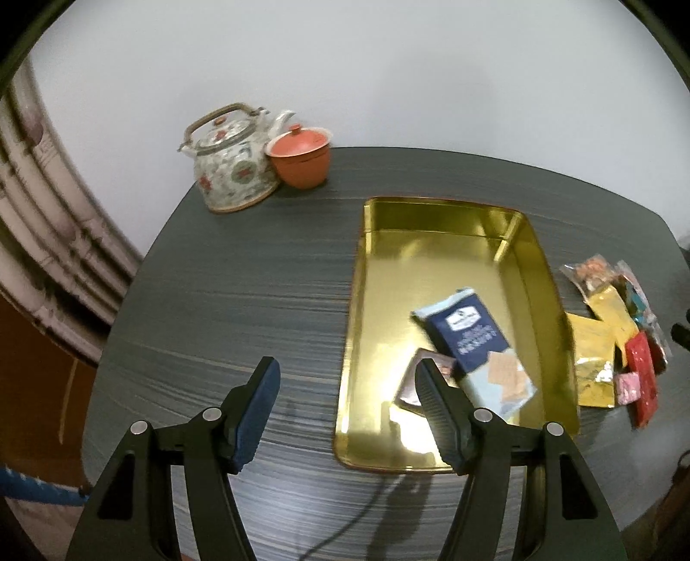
Which of these two is further from the camera: the spot at 332,405, the spot at 141,188? Answer: spot at 141,188
Which of these two is further from the camera: the spot at 383,356, the spot at 554,158? Answer: spot at 554,158
Which of these two is further from the camera: the spot at 218,259, the spot at 393,354? Answer: spot at 218,259
